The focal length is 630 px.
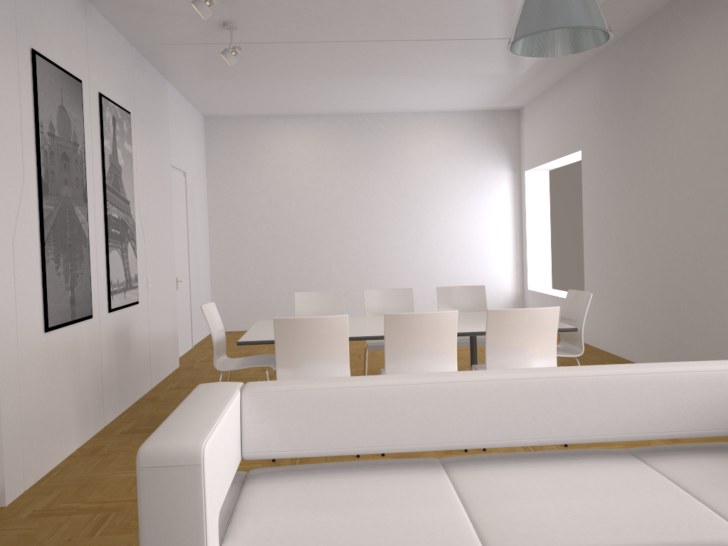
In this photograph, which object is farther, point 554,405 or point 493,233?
point 493,233

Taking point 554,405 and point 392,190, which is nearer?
point 554,405

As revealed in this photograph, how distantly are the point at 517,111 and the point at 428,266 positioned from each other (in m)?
2.98

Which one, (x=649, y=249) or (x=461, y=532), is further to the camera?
(x=649, y=249)

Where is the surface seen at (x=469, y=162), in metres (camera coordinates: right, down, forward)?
(1.75, -1.62, 10.46)

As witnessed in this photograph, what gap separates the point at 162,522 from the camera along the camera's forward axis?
1.67m

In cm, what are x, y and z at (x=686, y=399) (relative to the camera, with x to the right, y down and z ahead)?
(122, 53, 239)

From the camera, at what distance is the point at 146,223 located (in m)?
6.27

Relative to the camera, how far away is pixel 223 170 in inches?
404

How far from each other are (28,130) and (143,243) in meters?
2.38

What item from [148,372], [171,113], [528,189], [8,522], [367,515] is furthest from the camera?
[528,189]

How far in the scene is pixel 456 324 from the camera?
4.05 meters

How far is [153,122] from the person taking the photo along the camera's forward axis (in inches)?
261

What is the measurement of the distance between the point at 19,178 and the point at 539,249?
27.0ft

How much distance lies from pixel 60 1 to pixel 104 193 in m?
1.45

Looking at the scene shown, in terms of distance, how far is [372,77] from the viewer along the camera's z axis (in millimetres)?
8136

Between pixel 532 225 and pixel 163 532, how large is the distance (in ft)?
30.6

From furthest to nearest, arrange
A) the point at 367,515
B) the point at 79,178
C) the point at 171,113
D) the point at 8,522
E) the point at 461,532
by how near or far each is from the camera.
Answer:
the point at 171,113
the point at 79,178
the point at 8,522
the point at 367,515
the point at 461,532

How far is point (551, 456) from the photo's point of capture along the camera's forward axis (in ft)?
8.02

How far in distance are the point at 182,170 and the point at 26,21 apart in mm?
4644

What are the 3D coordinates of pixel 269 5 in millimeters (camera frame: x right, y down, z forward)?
(-769, -2061, 5105)

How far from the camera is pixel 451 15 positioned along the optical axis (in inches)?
216

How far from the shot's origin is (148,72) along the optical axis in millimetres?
6535
